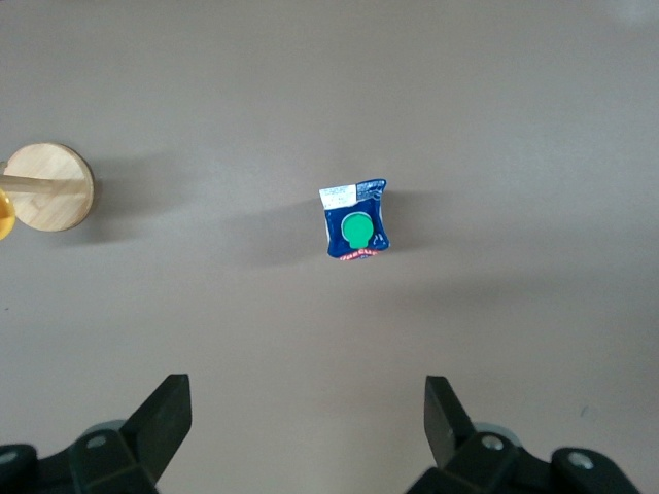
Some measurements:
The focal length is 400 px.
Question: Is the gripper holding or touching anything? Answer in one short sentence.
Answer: No, the gripper is open and isn't holding anything.

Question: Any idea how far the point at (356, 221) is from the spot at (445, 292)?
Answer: approximately 10.3 in

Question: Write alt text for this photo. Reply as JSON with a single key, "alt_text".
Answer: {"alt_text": "A small blue and white packet with a green circle on a plain greyish surface, with a round wooden piece at the left edge and two black gripper fingers at the bottom."}

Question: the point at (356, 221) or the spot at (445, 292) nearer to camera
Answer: the point at (356, 221)

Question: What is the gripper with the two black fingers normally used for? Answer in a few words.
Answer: Grasping and moving objects

